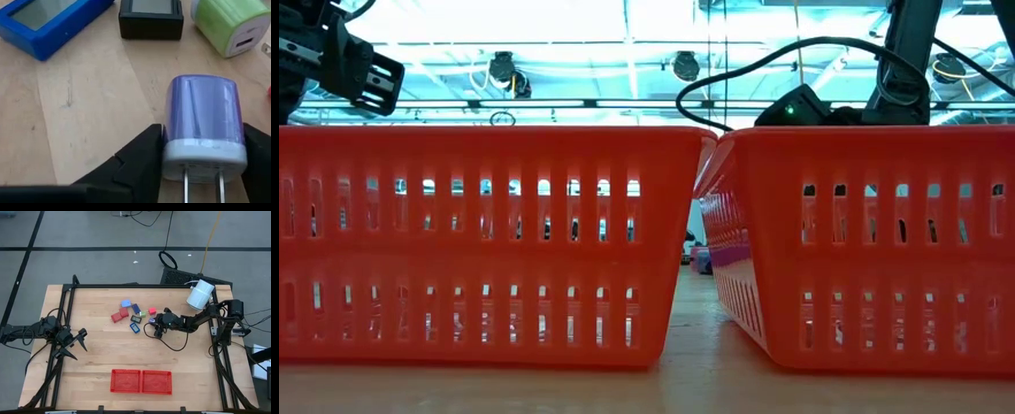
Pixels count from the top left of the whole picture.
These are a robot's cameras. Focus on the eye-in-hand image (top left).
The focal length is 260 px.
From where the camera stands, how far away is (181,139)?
0.09 m

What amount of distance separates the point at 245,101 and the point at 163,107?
41 mm

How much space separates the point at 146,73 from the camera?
13.3cm

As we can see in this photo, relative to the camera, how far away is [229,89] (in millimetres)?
93

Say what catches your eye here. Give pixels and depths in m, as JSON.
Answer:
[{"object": "purple wall charger", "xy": [205, 124], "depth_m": 0.086}, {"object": "green charger", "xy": [230, 14], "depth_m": 0.116}, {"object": "blue clock", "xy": [50, 5], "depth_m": 0.145}]

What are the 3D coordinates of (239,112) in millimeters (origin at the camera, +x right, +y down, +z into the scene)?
(39, 4, 91)

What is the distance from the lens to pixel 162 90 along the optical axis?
127 mm

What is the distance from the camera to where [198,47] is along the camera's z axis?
140 mm

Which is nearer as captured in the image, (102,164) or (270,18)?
(102,164)

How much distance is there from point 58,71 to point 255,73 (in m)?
0.10

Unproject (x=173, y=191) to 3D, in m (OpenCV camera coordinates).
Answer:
(0.016, 0.036, 0.103)

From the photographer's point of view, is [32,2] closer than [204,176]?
No

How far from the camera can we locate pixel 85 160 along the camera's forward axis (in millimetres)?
112

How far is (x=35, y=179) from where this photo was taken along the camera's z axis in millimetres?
109

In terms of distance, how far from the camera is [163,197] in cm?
10.2

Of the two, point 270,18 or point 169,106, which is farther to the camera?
point 270,18

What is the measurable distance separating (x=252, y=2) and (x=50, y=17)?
4.11 inches

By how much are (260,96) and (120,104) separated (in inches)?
2.76
